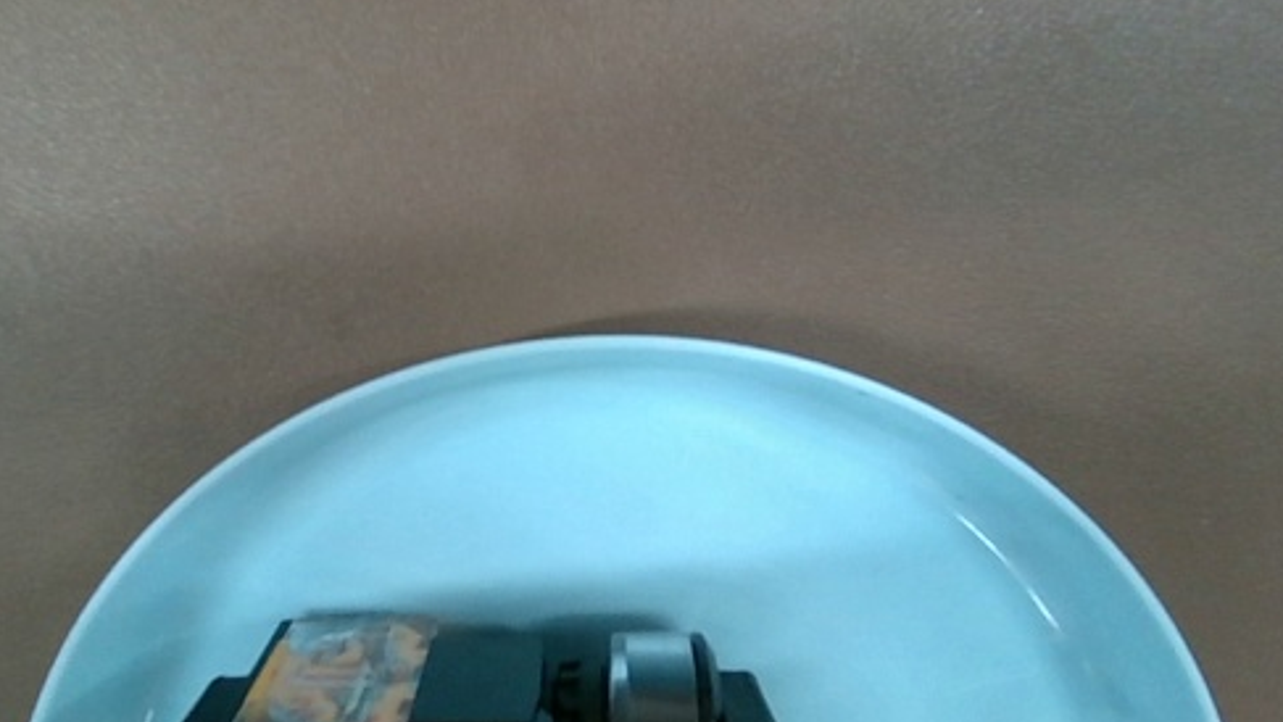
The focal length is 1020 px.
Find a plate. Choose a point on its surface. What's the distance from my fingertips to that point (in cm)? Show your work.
Where the fingertips would meet: pixel (486, 716), depth ≈ 16.4 cm
Plate: pixel (955, 646), depth ≈ 15.6 cm
Forward = object depth - fingertip depth = 15.6 - 16.4 = -0.8 cm
Right of the fingertips ≈ 7.3 cm
Down from the fingertips ≈ -1.4 cm
Straight-line distance = √(forward² + right² + down²) = √((-0.8)² + 7.3² + (-1.4)²) = 7.5 cm
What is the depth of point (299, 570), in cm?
15.8
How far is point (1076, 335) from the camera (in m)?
0.151
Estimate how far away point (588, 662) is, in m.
0.142
